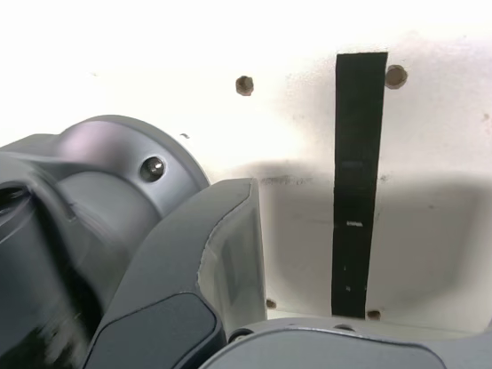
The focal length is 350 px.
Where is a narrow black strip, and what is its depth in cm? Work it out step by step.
Position in the image: (356, 178)
Edge pixels: (334, 182), (376, 186)
Size in the image = sqrt((376 - 334)**2 + (186 - 182)**2) = 42 px
Actual size ~ 2.0 cm
Distance = focal length * actual size / size in the image = 350 * 2.0 / 42 = 16.7 cm
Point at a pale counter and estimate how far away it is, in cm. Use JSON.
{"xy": [186, 53], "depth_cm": 15.6}
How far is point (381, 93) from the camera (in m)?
0.145
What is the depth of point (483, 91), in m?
0.136
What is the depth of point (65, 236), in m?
0.123
